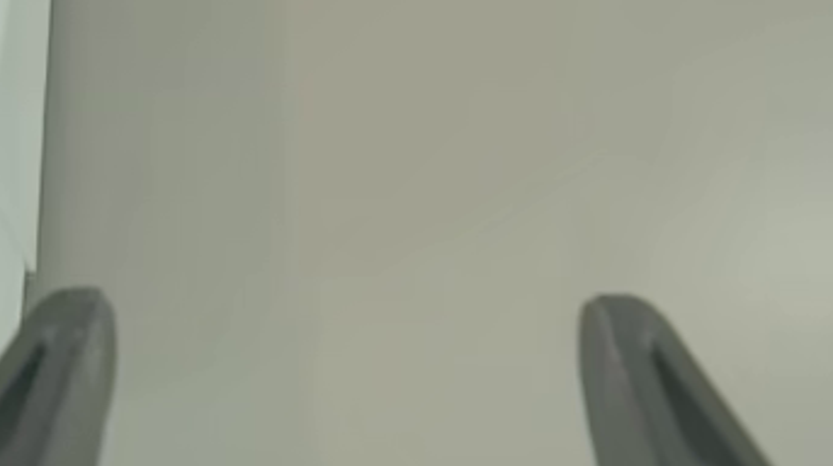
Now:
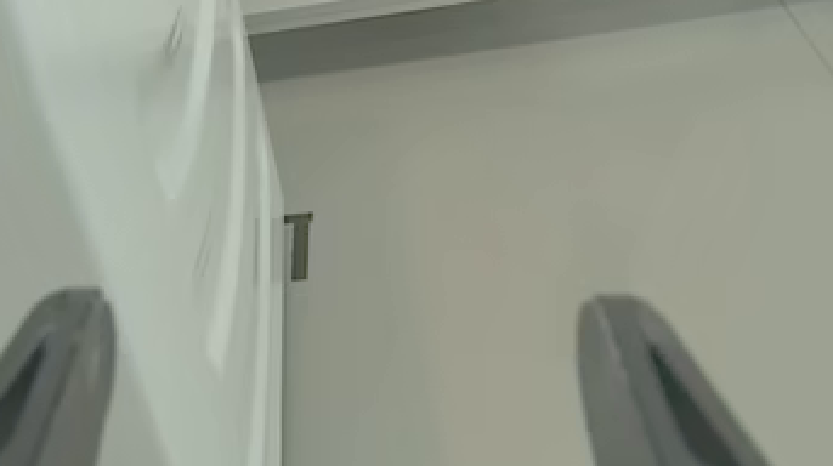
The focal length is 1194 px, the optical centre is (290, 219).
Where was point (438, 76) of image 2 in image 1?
out of view
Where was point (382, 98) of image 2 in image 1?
out of view
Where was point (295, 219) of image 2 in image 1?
out of view
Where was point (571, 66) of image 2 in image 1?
out of view
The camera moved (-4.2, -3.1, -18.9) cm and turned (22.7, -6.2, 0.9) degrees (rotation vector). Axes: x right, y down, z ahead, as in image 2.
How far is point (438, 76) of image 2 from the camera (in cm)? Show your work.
In image 1: out of view, so can't triangulate
Estimated depth ≈ 109.9 cm
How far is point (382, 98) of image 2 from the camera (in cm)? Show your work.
In image 1: out of view, so can't triangulate
Estimated depth ≈ 107.8 cm
